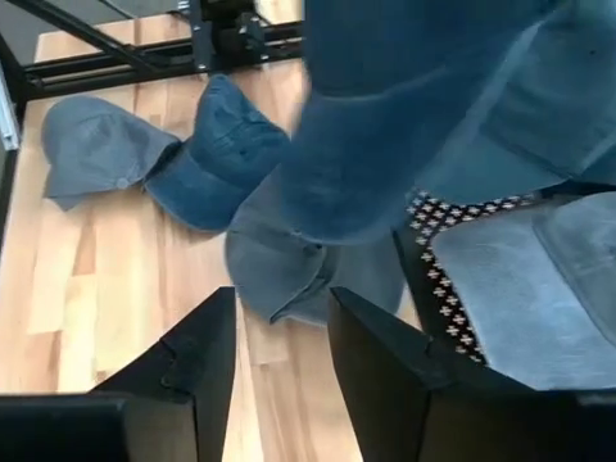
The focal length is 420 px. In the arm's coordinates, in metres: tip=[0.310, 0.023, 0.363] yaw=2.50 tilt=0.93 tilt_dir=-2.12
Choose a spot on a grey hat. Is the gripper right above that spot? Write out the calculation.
Grey hat: pixel (286, 270)
Going straight down, the gripper lands at: (303, 445)
Error right in the image ≈ -0.006 m
Error up in the image ≈ 0.184 m
Image right, in the arm's axes = (cos(yaw), sin(yaw)) = (cos(2.50), sin(2.50)) = (-0.801, 0.598)
Image up, in the arm's axes = (-sin(yaw), cos(yaw)) = (-0.598, -0.801)
Move = error right × image right + error up × image up = -0.006 × (-0.801, 0.598) + 0.184 × (-0.598, -0.801) = (-0.105, -0.151) m
Goal = tip + move = (0.310, 0.023) + (-0.105, -0.151) = (0.205, -0.128) m
Length of the move = √((-0.105)² + (-0.151)²) = 0.184 m
Lined up (within 0.02 m)? 0.184 ≥ 0.02, so no
